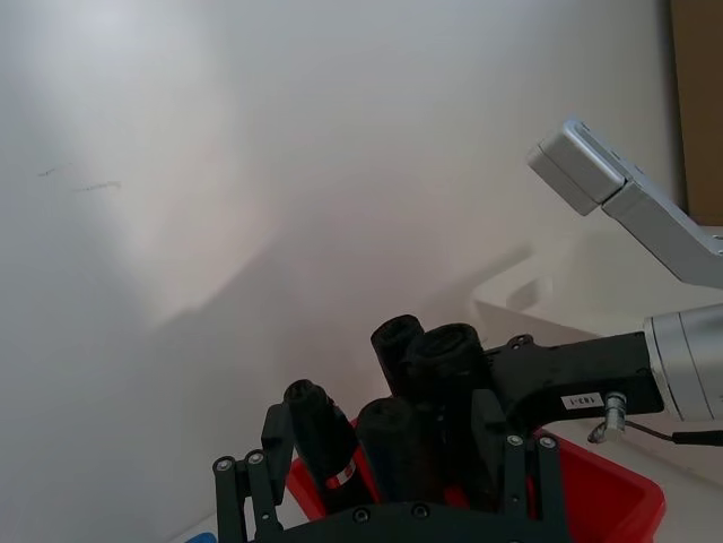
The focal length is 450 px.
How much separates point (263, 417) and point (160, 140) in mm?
298

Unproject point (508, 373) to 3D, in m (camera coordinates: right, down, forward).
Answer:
(0.089, 0.067, 0.272)

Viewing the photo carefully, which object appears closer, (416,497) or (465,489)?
(416,497)

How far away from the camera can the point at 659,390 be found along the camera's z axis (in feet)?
0.73

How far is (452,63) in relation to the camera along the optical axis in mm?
545

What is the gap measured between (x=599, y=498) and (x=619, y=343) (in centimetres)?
12.5

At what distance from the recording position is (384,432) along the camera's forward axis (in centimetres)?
24.5

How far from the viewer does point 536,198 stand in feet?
2.08

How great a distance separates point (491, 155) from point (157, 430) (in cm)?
50.5

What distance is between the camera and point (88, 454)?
1.322ft

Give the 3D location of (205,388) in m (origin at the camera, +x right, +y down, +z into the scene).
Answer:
(-0.159, 0.124, 0.446)

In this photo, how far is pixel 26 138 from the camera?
1.193ft

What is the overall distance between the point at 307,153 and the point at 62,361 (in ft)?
0.99

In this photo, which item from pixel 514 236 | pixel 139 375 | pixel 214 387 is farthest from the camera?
pixel 514 236

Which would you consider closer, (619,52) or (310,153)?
(310,153)

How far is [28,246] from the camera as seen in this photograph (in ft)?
1.22

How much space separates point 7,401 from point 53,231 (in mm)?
148

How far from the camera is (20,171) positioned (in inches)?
14.32

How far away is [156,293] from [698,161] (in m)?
0.84

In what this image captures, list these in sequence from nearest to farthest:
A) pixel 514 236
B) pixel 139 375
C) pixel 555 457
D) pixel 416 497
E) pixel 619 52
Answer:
pixel 555 457 → pixel 416 497 → pixel 139 375 → pixel 514 236 → pixel 619 52

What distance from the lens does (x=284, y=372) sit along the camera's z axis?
0.48 m

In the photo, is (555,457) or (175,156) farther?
(175,156)

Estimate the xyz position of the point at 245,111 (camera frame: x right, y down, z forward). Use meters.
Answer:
(-0.117, -0.152, 0.441)
